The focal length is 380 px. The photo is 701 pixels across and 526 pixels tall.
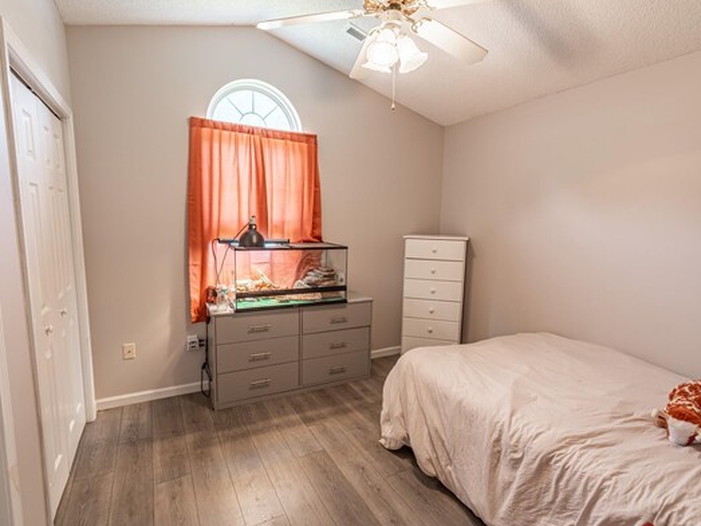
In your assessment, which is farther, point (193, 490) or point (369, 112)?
point (369, 112)

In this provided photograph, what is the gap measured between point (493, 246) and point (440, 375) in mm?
1619

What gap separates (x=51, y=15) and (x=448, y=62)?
7.54 feet

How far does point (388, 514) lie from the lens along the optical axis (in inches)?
68.8

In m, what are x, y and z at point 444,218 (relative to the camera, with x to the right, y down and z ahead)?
(0.95, -0.45, 3.80)

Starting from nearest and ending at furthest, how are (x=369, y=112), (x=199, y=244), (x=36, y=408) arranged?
(x=36, y=408), (x=199, y=244), (x=369, y=112)

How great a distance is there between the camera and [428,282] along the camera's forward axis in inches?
130

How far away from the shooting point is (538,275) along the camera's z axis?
2.82 metres

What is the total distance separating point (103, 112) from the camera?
2497 mm

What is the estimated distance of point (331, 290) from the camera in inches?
121

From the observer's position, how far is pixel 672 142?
6.64 ft

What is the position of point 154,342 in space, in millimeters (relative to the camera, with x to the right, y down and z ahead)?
(-1401, 573, 2792)

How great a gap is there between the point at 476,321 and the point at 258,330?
1934 millimetres

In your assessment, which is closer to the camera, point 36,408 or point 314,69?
point 36,408

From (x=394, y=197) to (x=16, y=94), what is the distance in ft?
8.82

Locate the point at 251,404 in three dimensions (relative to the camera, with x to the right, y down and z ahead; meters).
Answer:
(-0.70, 1.01, 2.76)

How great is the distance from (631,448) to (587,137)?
1.93 m

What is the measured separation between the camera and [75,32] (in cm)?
239

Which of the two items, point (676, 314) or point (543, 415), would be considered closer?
point (543, 415)

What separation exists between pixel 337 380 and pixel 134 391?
1457mm

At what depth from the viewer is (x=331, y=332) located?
2.98 meters

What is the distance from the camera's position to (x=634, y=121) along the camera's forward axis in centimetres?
218

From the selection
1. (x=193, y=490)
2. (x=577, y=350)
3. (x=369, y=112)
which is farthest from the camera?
(x=369, y=112)
